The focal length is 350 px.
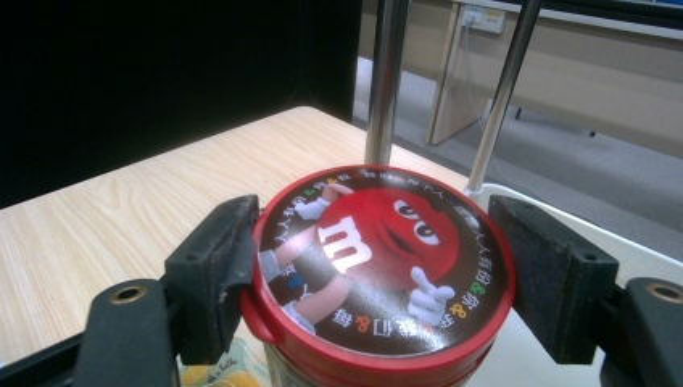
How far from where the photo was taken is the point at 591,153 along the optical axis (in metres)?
1.747

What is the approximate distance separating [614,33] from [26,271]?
1.553 m

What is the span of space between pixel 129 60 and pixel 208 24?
252 millimetres

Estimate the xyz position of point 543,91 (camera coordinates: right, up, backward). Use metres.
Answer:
(0.782, 0.397, -1.335)

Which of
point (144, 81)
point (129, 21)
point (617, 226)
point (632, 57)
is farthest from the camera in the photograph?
point (617, 226)

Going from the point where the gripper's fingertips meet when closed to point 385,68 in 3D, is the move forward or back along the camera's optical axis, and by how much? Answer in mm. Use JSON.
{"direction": "forward", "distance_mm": 29}

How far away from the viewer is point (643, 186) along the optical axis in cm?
154.2

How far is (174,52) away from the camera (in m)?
0.921

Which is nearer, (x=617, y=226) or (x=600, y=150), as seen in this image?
(x=617, y=226)

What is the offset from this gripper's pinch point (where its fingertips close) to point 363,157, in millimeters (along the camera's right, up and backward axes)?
(24, 62, -392)

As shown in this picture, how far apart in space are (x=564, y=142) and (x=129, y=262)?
2057 mm

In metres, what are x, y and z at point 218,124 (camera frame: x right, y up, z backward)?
(-0.402, 0.229, -1.152)

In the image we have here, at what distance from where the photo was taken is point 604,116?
1.232m

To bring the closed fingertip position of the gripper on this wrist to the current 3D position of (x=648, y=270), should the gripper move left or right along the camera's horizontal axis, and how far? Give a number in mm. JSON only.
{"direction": "right", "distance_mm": 239}

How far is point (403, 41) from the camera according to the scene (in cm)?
13.7

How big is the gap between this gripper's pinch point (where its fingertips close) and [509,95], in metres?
0.220

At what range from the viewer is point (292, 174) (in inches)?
17.99

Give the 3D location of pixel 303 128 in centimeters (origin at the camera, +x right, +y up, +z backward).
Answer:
(-5.8, 10.6, -56.1)

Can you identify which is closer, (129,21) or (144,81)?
(129,21)

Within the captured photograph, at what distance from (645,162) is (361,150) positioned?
189.5 cm

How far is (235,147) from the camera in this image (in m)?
0.506

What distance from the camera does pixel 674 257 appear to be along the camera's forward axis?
3.971 feet

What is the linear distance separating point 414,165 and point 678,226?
147.8 centimetres

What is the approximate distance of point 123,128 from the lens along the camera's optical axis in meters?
0.886

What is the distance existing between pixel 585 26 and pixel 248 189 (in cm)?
132.7

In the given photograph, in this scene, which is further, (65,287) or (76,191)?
(76,191)

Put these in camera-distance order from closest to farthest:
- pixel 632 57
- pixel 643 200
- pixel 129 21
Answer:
pixel 129 21 < pixel 632 57 < pixel 643 200
